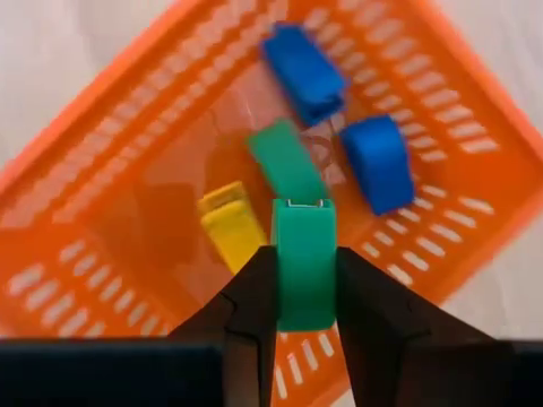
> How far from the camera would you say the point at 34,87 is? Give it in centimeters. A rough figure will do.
Approximately 15 cm.
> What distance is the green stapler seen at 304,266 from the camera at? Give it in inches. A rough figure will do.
Looks like 4 in.
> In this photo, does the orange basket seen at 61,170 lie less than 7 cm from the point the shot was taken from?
No.
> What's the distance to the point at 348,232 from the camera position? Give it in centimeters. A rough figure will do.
Looks like 16 cm.
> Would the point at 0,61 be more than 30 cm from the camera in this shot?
No.
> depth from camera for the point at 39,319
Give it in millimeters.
Looks like 110 mm.
